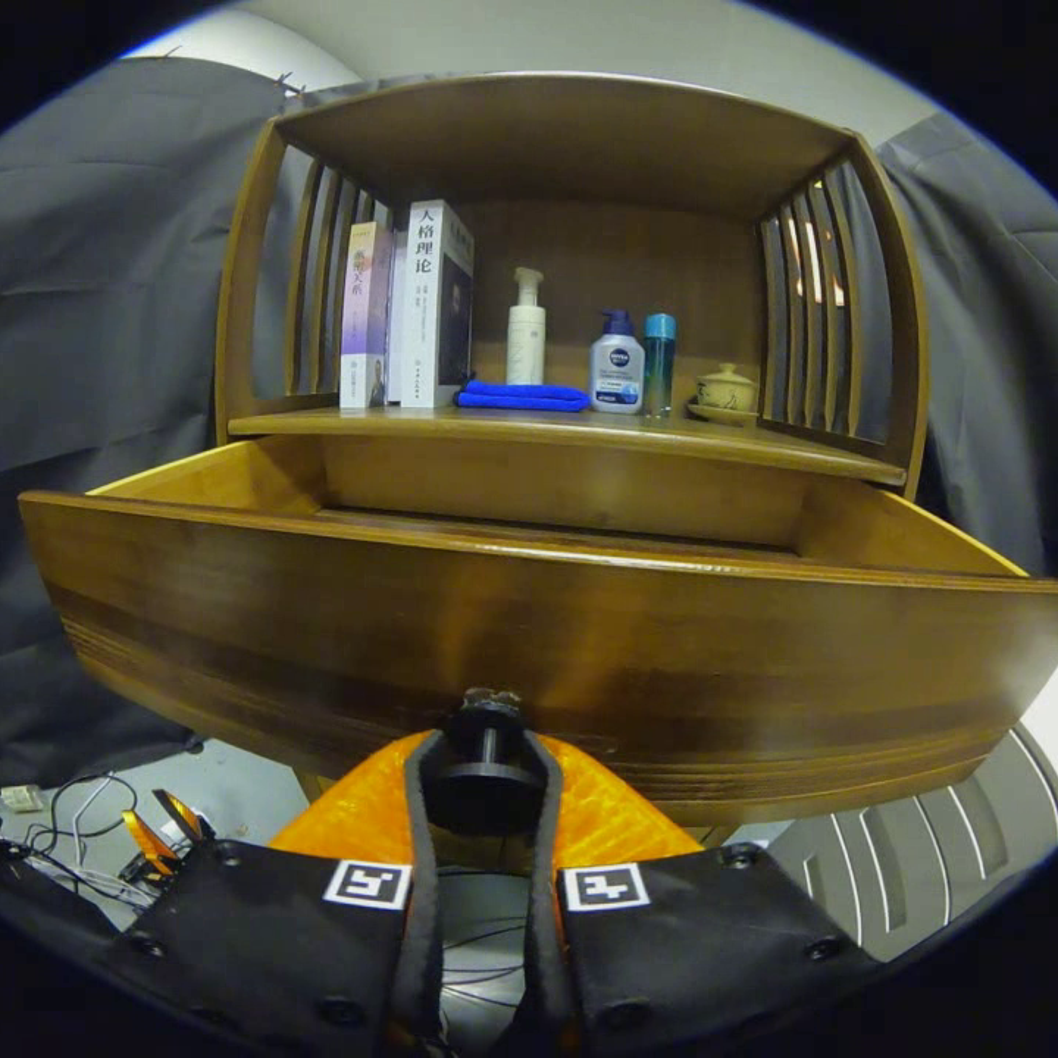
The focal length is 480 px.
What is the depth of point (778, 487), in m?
0.384
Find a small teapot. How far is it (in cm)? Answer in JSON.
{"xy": [725, 394], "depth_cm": 49.1}
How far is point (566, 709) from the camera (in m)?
0.139
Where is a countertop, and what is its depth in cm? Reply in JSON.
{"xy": [575, 431], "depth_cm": 30.1}
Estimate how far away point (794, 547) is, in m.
0.399
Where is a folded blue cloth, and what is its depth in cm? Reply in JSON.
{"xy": [523, 394], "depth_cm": 47.0}
